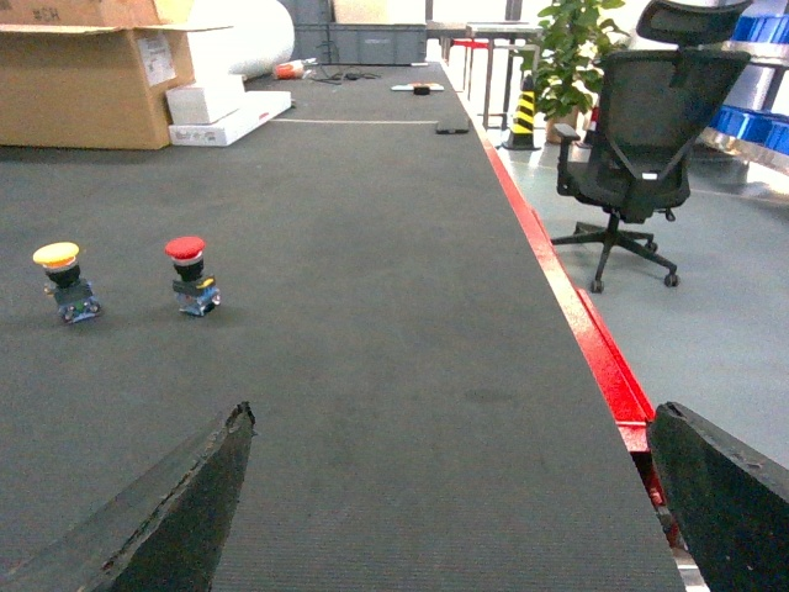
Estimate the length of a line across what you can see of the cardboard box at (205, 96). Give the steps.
True span ≈ 10.1 cm
Opposite edges: (202, 81), (213, 123)
Span in pixels = √((213 - 202)² + (123 - 81)²) = 43 px
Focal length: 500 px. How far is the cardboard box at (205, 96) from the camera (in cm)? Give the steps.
Depth = focal length · true span / span in pixels = 500 · 10.1 / 43 = 117.4 cm
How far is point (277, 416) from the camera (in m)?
0.40
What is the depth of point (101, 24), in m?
1.02
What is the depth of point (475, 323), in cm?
53.1
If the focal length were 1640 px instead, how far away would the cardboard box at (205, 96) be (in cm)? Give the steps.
Depth = focal length · true span / span in pixels = 1640 · 10.1 / 43 = 385.2 cm
